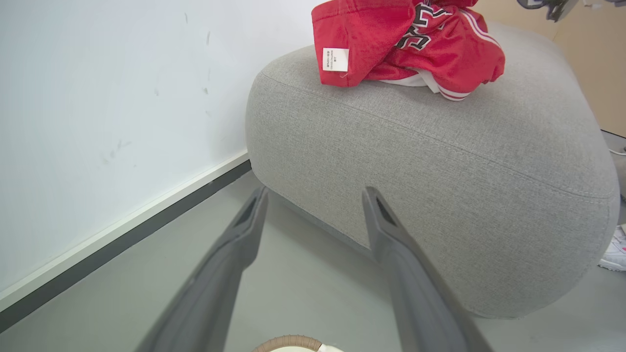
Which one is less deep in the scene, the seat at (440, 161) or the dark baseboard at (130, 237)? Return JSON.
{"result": "seat"}

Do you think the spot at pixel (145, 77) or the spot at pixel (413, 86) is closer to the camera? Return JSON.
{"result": "spot at pixel (413, 86)"}

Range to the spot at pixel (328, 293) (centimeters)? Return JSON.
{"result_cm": 45.4}

